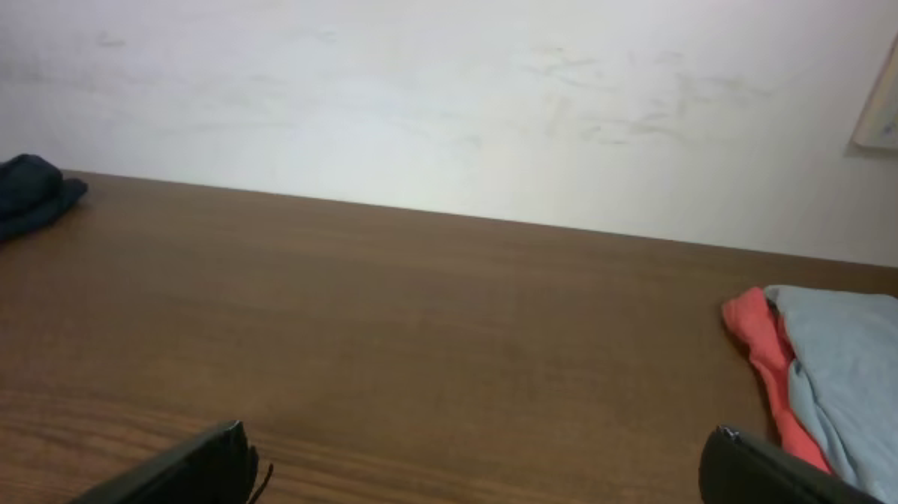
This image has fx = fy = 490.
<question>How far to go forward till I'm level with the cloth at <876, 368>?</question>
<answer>Something like 223 mm.</answer>
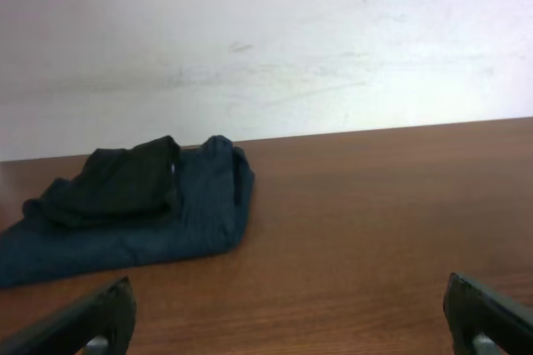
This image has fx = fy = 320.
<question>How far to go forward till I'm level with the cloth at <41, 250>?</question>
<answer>Something like 185 mm.</answer>
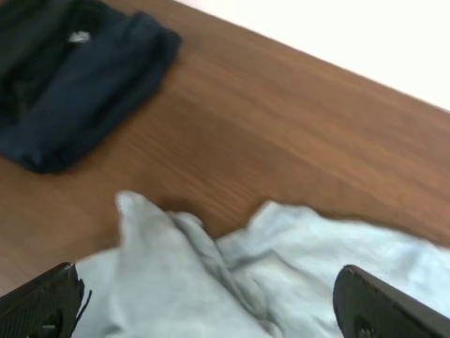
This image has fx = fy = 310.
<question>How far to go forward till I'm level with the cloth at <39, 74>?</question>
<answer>Something like 280 mm.</answer>
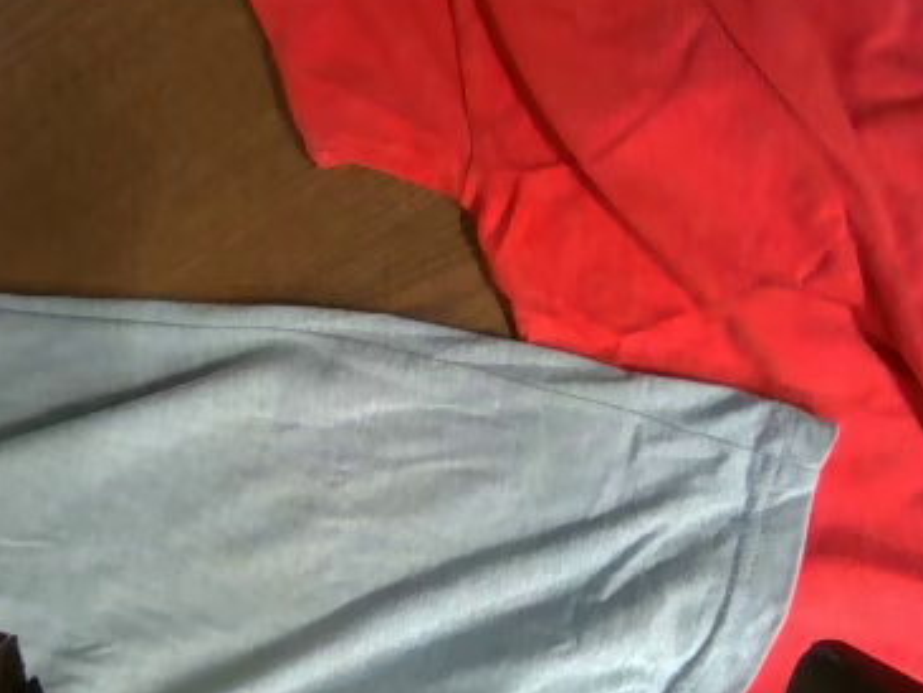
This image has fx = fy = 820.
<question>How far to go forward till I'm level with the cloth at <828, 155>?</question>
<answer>Something like 221 mm.</answer>
